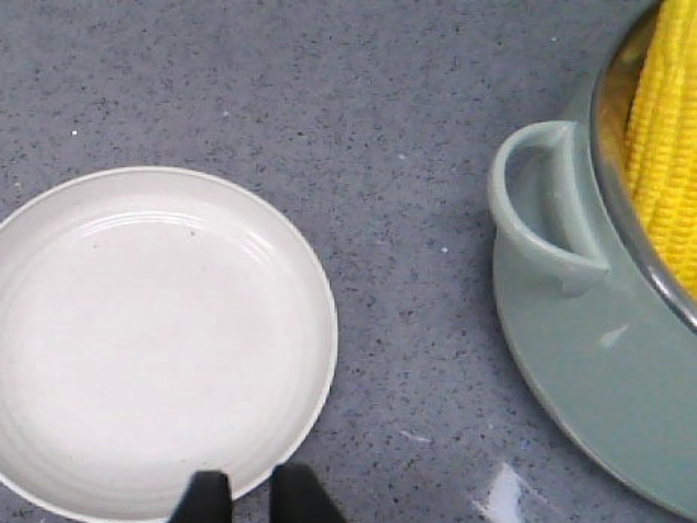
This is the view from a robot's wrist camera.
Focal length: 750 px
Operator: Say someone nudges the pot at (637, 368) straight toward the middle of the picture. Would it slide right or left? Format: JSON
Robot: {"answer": "left"}
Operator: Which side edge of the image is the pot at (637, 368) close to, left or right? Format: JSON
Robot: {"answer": "right"}
